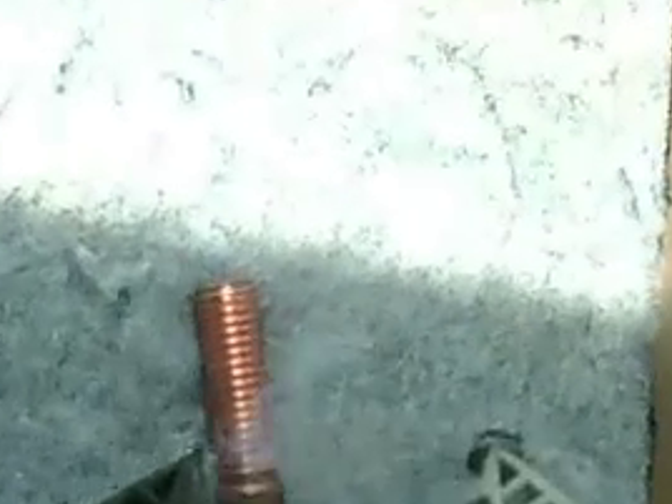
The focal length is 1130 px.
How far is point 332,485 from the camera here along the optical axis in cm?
16.7

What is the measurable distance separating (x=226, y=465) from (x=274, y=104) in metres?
0.054

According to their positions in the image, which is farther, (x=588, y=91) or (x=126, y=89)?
(x=588, y=91)

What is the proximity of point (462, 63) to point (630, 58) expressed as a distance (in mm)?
31

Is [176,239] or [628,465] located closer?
[176,239]

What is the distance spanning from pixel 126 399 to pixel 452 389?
5.1cm

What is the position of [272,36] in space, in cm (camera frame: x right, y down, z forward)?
(-1.0, -3.2, 17.0)

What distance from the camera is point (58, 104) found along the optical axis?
0.516 feet

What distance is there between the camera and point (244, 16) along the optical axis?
16.9 cm

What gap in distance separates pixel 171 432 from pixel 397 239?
0.046m

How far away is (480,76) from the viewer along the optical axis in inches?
7.21

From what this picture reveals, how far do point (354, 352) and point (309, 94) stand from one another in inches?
1.55

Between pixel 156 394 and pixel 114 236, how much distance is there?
0.076ft

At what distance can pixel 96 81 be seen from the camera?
0.160 meters

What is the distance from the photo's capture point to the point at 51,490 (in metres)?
0.152

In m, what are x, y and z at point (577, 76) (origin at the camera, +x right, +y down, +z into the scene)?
(0.039, -0.028, 0.190)

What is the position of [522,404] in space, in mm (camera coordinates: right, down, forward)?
(29, 24, 181)

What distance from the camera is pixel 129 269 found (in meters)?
0.159

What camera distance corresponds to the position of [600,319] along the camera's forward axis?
188 millimetres

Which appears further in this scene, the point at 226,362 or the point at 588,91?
the point at 588,91

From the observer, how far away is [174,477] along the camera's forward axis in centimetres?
13.2
